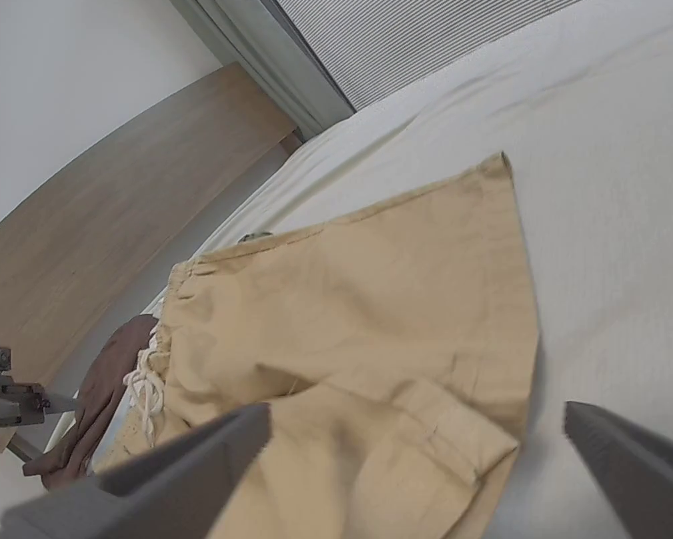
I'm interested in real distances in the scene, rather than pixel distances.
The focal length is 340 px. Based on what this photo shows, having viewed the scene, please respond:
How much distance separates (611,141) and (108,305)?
114.9cm

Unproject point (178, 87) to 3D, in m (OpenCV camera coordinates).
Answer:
(-0.638, -0.671, 1.208)

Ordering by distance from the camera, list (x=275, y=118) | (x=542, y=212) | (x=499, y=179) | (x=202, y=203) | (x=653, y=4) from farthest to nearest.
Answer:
(x=275, y=118) → (x=202, y=203) → (x=653, y=4) → (x=499, y=179) → (x=542, y=212)

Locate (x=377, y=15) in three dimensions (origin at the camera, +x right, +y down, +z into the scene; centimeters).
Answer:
(10.4, -87.8, 101.3)

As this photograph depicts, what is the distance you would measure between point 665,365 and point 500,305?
8.0 centimetres

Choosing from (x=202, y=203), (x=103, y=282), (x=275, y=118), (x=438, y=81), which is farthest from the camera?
(x=275, y=118)

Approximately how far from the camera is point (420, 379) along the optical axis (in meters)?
0.13

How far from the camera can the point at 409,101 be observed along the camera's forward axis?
74.2cm

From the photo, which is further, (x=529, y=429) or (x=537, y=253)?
(x=537, y=253)

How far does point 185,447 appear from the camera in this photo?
7.5 centimetres

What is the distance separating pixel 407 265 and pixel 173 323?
0.986 ft

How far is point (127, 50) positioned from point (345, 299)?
1427 millimetres

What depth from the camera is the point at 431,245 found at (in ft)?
0.79

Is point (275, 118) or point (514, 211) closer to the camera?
point (514, 211)

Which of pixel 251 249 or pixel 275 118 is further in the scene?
pixel 275 118

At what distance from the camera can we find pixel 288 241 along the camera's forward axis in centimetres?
43.2

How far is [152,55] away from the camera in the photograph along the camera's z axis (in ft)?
3.75

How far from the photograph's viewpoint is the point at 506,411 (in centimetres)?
10.6

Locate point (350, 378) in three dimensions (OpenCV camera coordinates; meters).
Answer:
(0.005, 0.044, 0.140)

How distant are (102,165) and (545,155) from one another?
3.895ft

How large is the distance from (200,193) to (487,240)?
3.687 ft

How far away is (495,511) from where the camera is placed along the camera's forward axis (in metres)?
0.10

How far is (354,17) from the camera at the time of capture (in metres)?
1.06
